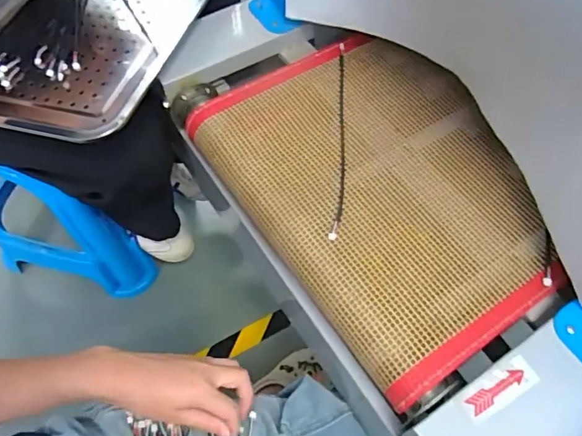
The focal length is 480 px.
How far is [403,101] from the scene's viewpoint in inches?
22.28

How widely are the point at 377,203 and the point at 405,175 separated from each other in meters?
0.043

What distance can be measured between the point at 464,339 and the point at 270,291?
687mm

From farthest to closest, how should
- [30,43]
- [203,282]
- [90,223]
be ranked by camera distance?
[203,282] > [90,223] > [30,43]

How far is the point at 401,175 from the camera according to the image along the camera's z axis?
1.736 feet

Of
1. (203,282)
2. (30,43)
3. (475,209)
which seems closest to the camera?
(475,209)

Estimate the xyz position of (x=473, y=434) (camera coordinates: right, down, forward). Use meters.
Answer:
(0.144, 0.170, 0.372)

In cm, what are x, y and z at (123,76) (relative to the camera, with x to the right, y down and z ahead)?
(-19.8, -16.8, 58.9)

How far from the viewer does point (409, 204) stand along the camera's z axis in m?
0.518

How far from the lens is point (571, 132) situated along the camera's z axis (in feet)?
1.275

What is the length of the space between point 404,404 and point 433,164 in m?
0.253

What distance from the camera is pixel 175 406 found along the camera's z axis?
0.419m

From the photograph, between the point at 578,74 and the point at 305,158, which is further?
the point at 305,158

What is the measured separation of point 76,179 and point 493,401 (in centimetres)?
55.1

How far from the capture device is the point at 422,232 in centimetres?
50.0

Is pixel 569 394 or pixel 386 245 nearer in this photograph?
pixel 569 394

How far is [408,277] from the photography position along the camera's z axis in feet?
1.558

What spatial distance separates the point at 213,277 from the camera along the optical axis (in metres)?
1.134

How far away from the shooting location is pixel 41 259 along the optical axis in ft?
3.373

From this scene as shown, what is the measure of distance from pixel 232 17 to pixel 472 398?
20.72 inches

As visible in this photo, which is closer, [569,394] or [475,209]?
[569,394]

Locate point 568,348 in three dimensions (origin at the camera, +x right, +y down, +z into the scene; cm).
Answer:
(23.9, 11.3, 40.5)

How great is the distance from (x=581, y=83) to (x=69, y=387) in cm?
46.9
